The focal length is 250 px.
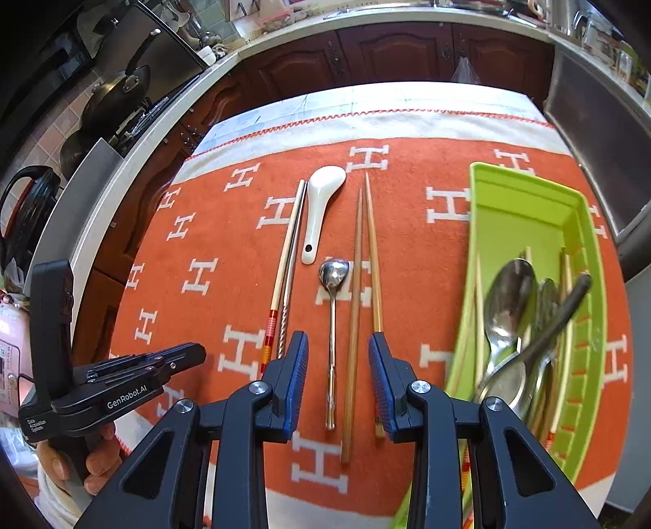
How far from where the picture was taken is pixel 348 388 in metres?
0.171

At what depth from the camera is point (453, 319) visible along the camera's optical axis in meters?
0.172

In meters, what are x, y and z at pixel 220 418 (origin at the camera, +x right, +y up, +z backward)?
(-0.038, -0.046, -0.066)

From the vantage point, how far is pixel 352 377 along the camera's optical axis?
0.569ft

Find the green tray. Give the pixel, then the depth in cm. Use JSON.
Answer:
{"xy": [525, 199], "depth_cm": 16.7}

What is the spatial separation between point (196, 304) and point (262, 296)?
0.296 feet

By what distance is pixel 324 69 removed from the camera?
2.073 feet

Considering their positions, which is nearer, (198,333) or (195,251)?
(198,333)

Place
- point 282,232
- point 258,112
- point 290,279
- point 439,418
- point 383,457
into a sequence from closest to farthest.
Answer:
1. point 439,418
2. point 383,457
3. point 290,279
4. point 282,232
5. point 258,112

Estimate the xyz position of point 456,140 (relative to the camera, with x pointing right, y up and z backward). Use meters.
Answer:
(0.144, 0.166, -0.240)

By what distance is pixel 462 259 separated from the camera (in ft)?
0.614

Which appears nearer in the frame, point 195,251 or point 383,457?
point 383,457

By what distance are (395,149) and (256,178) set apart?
0.179 metres

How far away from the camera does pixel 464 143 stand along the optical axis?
0.235 metres

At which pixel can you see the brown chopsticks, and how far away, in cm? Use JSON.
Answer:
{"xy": [356, 285], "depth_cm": 20.1}

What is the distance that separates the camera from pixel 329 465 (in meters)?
0.151

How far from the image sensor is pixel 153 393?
0.113m

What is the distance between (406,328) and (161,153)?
61.6cm

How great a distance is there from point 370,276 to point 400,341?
59 millimetres

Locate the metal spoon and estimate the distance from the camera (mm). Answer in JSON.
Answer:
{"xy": [332, 310], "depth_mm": 199}
